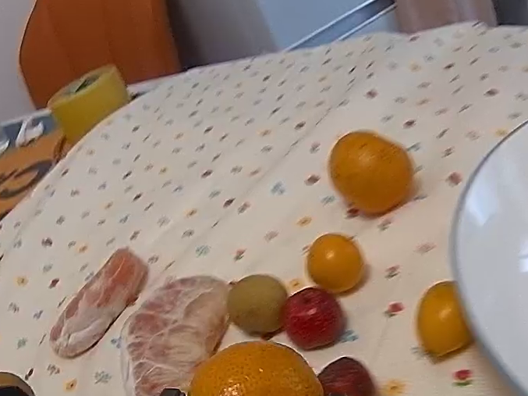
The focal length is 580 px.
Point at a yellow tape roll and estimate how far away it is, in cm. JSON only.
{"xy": [100, 92], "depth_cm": 54.1}
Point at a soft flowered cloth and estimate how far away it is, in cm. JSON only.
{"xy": [208, 176], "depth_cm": 38.9}
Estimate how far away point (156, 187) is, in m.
0.41
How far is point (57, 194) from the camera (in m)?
0.43
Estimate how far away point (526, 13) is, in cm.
136.2
